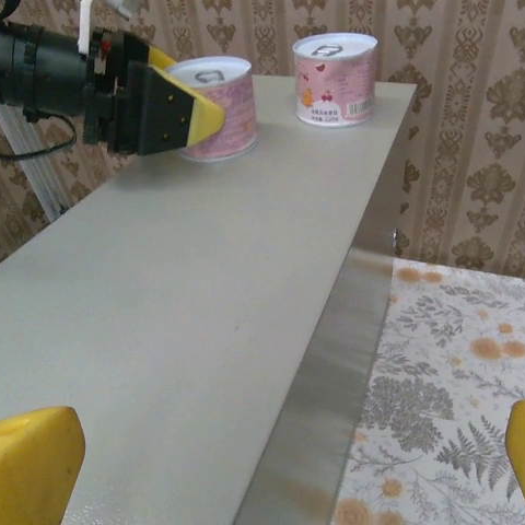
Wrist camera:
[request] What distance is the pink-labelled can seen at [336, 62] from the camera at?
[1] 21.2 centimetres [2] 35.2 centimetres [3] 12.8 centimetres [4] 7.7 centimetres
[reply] [2]
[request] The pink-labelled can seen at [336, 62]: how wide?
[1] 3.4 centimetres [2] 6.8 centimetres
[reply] [2]
